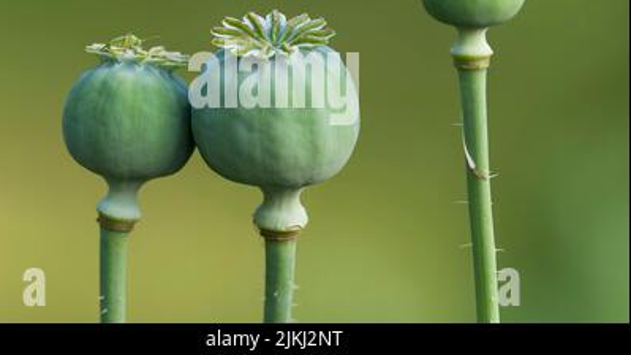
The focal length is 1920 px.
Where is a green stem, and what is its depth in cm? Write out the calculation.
Position in the image: (479, 173)
Edges: (470, 34), (489, 322)
Apparent size = sqrt((489 - 470)**2 + (322 - 34)**2) = 289 px
Actual size ~ 7.1 cm
Depth = focal length * actual size / apparent size = 1920 * 7.1 / 289 = 47.2 cm
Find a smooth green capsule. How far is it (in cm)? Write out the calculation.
Position in the image: (128, 122)
Edges: (124, 219), (135, 38)
Apparent size = sqrt((135 - 124)**2 + (219 - 38)**2) = 181 px
Actual size ~ 4.4 cm
Depth = focal length * actual size / apparent size = 1920 * 4.4 / 181 = 46.7 cm
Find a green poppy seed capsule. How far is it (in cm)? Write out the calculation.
Position in the image: (275, 125)
Edges: (272, 11), (285, 322)
Apparent size = sqrt((285 - 272)**2 + (322 - 11)**2) = 311 px
Actual size ~ 7.4 cm
Depth = focal length * actual size / apparent size = 1920 * 7.4 / 311 = 45.7 cm
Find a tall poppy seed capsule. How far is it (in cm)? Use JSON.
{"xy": [475, 5], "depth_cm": 48.1}
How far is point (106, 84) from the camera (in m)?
0.472
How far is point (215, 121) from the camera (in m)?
0.457
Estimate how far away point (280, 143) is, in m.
0.457
